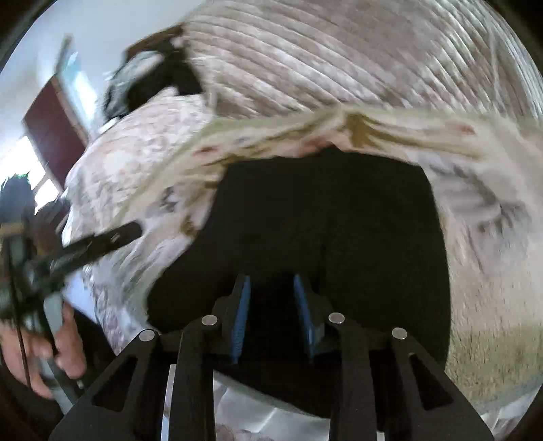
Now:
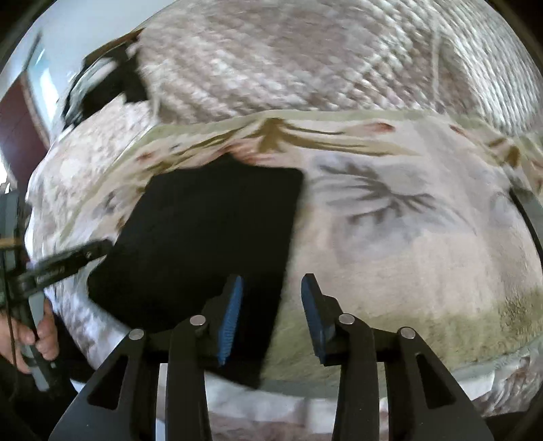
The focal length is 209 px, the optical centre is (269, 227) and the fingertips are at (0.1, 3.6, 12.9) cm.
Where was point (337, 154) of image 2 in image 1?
[438, 154]
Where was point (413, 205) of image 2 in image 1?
[516, 214]
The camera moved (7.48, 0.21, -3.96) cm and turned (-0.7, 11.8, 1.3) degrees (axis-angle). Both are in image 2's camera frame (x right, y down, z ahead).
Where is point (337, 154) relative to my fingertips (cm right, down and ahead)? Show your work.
In image 1: (438, 154)
Lens distortion: too large to triangulate
Depth by eye ≈ 26.3 cm
Right of the camera ≈ 9.2 cm
Down from the camera ≈ -10.0 cm
Offset = (right, down, depth) - fingertips = (9.2, -10.0, 26.3) - (0.1, 3.6, 12.9) = (9.1, -13.6, 13.4) cm
Is that point where the fingertips would close? no
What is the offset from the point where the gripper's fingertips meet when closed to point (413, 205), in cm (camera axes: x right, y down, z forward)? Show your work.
In image 1: (516, 214)
Lens distortion: too large to triangulate
Depth by eye ≈ 17.7 cm
Right of the camera ≈ 14.7 cm
Down from the camera ≈ -2.2 cm
Offset = (right, down, depth) - fingertips = (14.7, -2.2, 17.7) - (0.1, 3.6, 12.9) = (14.6, -5.8, 4.8) cm
Is that point where the fingertips would close? no
